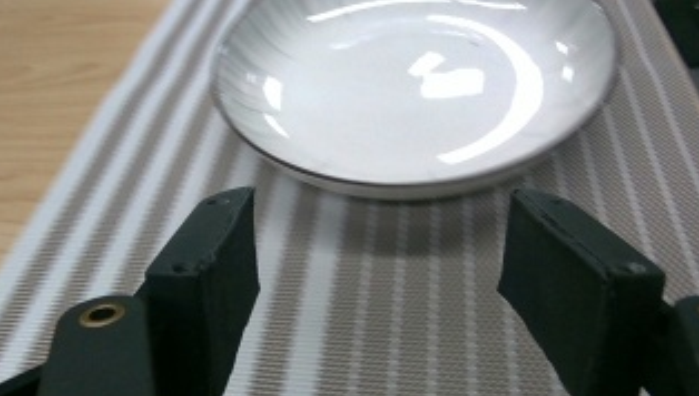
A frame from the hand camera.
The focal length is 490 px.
Between the spot at (484, 125) and the plate @ (417, 65), which is at greater depth? Tell me briefly. -> That's the plate @ (417, 65).
Depth comparison between the spot at (397, 123) and the spot at (74, 25): which is farther? Tell me briefly. -> The spot at (74, 25) is the more distant one.
what depth is the spot at (197, 10) at
Answer in mm. Roughly is fine. Tell me briefly. -> It's roughly 331 mm from the lens.
